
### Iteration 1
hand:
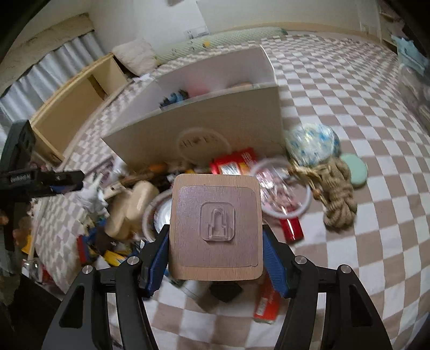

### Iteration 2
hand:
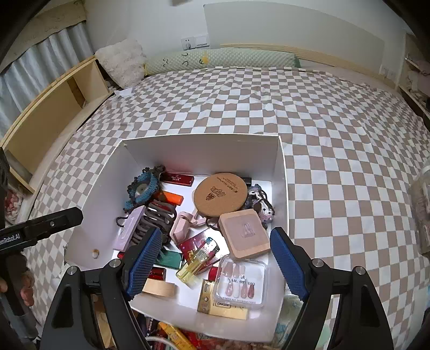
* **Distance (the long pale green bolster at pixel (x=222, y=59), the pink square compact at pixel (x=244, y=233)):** 879 millimetres
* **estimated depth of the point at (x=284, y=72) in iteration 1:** 385 millimetres
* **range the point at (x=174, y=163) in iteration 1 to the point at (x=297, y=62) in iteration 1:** 533 millimetres
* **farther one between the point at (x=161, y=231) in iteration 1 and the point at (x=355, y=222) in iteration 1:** The point at (x=355, y=222) in iteration 1
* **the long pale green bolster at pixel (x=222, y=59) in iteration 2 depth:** 704 millimetres
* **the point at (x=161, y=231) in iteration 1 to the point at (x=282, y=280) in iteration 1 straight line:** 79 millimetres
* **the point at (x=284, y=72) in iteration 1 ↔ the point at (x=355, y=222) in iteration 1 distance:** 454 millimetres
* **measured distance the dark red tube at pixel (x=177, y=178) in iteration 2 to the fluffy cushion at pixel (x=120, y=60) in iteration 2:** 839 millimetres
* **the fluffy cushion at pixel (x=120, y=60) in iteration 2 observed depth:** 603 millimetres
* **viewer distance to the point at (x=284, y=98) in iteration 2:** 489 millimetres
